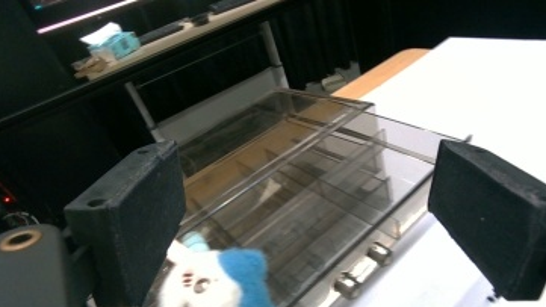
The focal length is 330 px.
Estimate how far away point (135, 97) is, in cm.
142.7
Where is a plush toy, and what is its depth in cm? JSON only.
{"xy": [215, 304], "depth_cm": 15.3}
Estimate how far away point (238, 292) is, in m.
0.158
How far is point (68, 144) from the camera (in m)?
1.394
